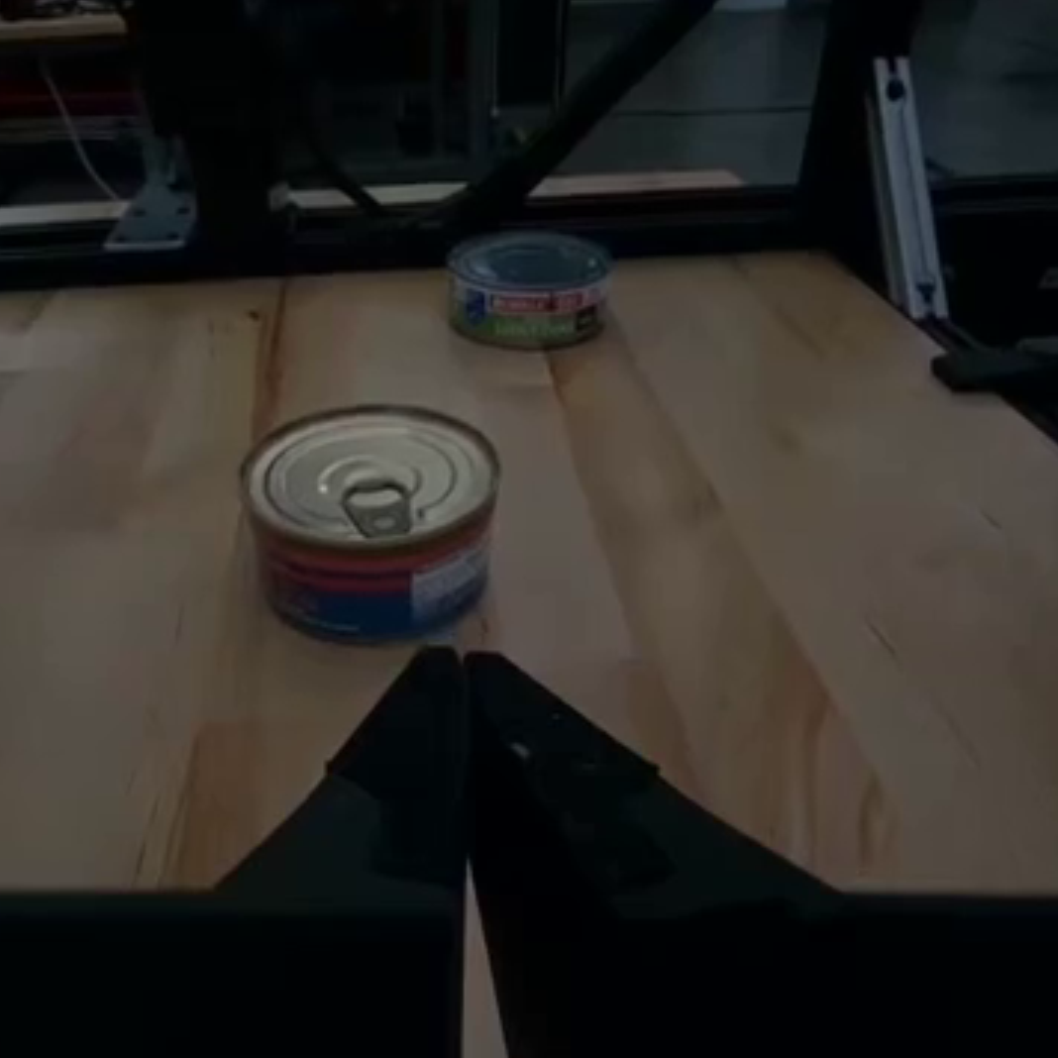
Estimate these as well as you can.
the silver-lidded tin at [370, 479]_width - 73 mm
